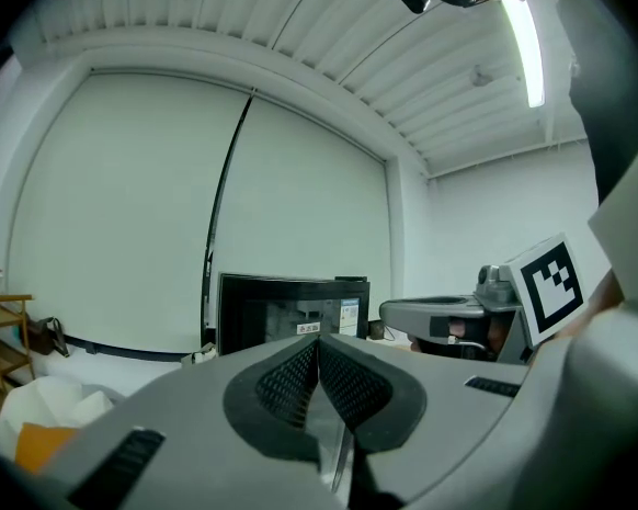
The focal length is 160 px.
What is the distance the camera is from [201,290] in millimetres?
858

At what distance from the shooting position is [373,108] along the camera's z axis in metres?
1.442

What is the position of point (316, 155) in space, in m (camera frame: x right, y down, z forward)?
(-0.022, -0.897, 1.354)

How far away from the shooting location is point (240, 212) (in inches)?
40.06

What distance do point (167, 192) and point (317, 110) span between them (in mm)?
1439

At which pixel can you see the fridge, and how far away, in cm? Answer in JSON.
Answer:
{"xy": [293, 309], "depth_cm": 32.2}

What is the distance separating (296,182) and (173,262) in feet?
3.342

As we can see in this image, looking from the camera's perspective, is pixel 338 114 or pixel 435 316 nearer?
pixel 435 316

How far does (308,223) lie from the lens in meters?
1.275

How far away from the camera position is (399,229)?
172.2 centimetres

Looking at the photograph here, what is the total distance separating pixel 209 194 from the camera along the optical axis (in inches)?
35.10

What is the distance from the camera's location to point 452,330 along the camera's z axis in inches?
4.56

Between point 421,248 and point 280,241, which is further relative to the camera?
point 421,248

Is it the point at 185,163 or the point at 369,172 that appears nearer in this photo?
the point at 185,163

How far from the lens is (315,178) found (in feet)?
4.377

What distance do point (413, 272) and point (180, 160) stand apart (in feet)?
7.578

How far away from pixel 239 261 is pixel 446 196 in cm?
283.7

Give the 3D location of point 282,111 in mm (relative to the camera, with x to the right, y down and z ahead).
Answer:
(-323, -1291, 1190)
